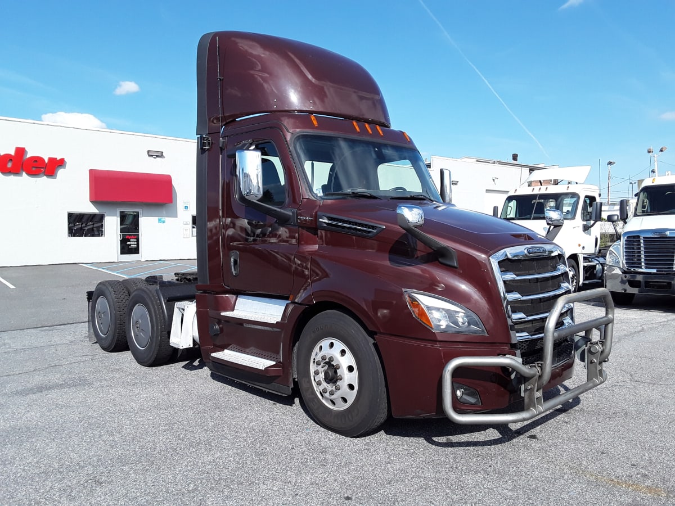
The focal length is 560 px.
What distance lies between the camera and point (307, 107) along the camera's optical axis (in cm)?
525

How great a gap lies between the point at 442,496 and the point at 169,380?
3.60 m

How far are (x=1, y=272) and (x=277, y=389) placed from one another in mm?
18321

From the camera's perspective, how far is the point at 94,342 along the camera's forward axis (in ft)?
25.5

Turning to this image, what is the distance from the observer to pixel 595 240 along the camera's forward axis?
47.1ft

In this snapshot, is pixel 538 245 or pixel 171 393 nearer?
pixel 538 245

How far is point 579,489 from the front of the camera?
3410 mm

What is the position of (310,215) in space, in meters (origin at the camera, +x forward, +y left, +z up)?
(4.52, 0.22, 0.31)

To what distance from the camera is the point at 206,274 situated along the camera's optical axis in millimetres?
5570

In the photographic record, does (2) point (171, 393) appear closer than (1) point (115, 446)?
No

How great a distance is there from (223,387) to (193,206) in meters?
21.6

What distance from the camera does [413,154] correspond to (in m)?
5.61

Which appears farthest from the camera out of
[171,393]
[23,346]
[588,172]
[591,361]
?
[588,172]

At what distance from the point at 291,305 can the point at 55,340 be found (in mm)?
5235

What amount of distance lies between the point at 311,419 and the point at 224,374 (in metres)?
1.04

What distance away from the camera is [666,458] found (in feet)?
12.7

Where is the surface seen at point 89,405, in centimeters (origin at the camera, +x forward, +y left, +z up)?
(517, 229, -141)

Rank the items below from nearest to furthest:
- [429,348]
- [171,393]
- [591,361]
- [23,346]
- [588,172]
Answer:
[429,348] → [591,361] → [171,393] → [23,346] → [588,172]

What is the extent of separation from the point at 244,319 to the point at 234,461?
4.68 feet

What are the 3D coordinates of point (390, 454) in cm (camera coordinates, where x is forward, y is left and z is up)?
(396, -38, -142)

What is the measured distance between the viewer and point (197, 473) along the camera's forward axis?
3693 mm

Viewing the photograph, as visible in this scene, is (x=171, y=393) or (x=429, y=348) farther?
(x=171, y=393)

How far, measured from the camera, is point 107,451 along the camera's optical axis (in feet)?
13.4
